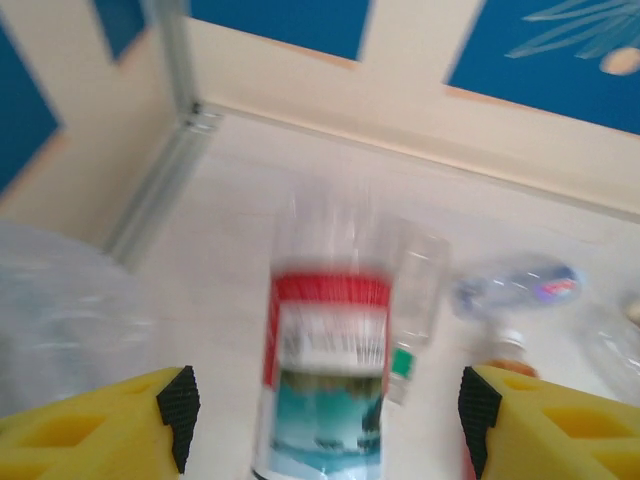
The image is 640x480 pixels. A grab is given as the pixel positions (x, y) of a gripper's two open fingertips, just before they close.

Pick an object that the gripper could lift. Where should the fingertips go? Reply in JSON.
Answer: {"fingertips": [[523, 271], [535, 315]]}

